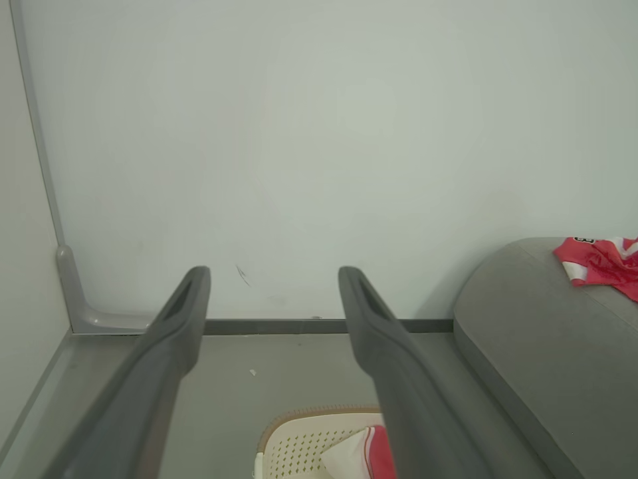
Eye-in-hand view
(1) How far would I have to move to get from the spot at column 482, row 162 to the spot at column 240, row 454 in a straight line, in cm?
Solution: approximately 70.4 cm
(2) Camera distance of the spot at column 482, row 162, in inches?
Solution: approximately 27.0 in
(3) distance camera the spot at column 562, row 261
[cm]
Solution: approximately 62.5 cm
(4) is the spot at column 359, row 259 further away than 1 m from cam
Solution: no
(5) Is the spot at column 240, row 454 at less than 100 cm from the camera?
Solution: yes
